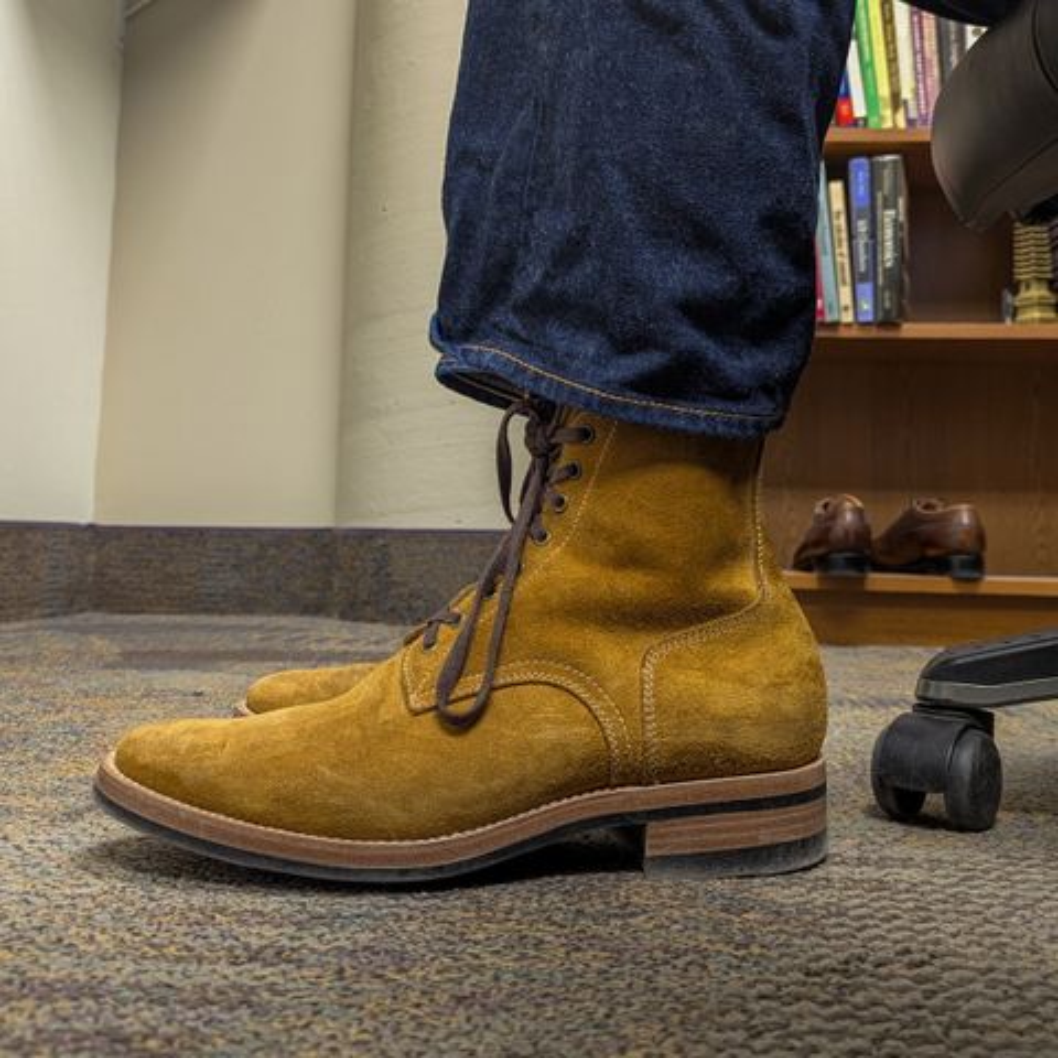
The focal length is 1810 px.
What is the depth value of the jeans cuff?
3 feet.
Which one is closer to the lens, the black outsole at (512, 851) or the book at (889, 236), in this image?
The black outsole.
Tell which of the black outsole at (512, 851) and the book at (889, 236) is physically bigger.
The black outsole.
